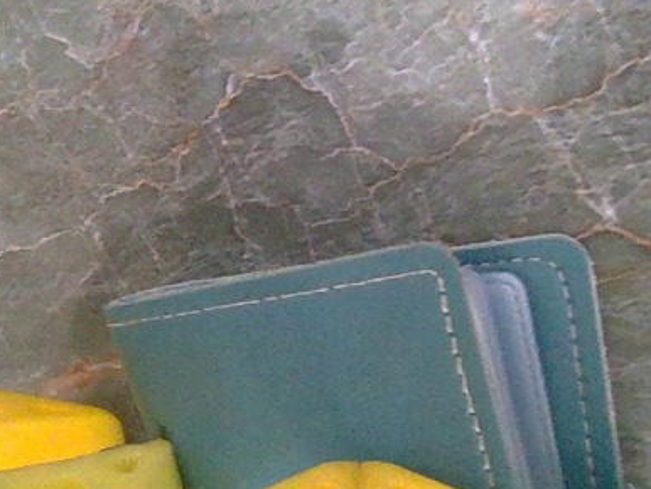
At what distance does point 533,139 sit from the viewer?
0.312 ft

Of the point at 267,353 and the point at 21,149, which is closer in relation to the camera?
the point at 267,353

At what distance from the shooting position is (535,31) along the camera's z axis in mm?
91

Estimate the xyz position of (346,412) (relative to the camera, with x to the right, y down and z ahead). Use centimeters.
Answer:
(0.3, 2.7, 10.6)

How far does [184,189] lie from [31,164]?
3.7 centimetres

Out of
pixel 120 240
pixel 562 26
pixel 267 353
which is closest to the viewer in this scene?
pixel 562 26

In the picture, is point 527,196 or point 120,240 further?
point 120,240

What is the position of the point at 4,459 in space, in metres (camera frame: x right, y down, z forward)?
(-0.059, 0.039, 0.123)

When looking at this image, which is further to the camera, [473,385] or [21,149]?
[21,149]

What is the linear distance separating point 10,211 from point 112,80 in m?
0.041

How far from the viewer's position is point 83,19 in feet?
0.404

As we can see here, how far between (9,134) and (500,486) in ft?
0.378

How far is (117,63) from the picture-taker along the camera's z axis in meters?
0.122

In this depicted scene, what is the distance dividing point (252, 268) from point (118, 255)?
0.030 meters

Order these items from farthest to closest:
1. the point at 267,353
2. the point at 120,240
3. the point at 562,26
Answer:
1. the point at 120,240
2. the point at 267,353
3. the point at 562,26

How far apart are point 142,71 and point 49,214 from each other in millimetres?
39

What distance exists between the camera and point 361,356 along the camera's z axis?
10.3 centimetres

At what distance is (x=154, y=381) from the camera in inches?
4.81

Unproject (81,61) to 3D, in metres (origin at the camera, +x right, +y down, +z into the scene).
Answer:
(-0.045, -0.034, 0.125)

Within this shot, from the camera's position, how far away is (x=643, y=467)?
3.93 inches

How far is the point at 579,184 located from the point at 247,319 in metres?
0.057

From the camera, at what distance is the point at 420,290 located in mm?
97

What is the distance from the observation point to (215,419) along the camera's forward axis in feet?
0.387
